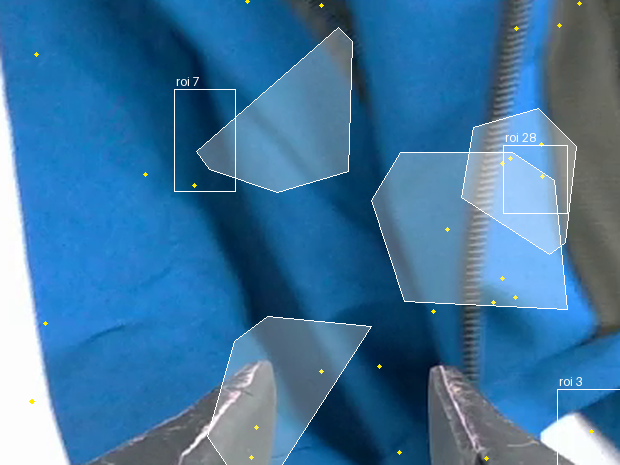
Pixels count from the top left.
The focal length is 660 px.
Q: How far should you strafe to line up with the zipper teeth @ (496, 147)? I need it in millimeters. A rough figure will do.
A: right by 40 mm
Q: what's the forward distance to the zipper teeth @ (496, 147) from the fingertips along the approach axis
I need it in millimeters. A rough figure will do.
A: 76 mm
